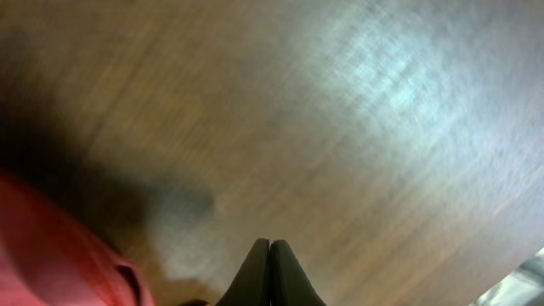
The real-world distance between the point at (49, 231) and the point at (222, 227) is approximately 0.060 m.
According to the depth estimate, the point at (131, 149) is 0.094 m from the camera.
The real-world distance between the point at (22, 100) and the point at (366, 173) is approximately 0.128 m.
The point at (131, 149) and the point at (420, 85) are 0.113 m apart.
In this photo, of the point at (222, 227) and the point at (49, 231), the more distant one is the point at (222, 227).
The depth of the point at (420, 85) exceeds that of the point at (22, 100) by 0.033 m.
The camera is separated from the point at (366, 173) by 0.127 m.
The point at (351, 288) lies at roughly 0.170 m from the camera.
